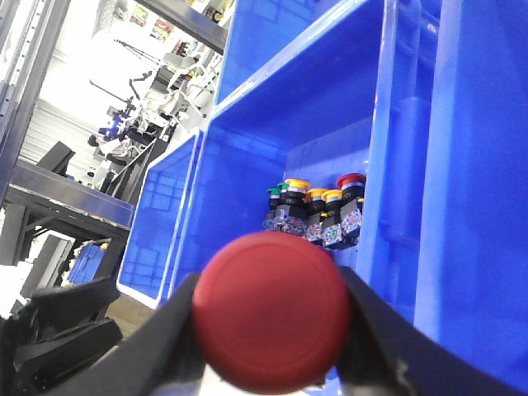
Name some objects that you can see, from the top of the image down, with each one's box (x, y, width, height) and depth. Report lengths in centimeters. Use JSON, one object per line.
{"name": "blue plastic bin", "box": [415, 0, 113, 391], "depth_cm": 22.1}
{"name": "blue plastic bin", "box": [172, 0, 266, 320], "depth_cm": 50.3}
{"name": "blue plastic bin", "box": [118, 133, 85, 175], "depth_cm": 104.0}

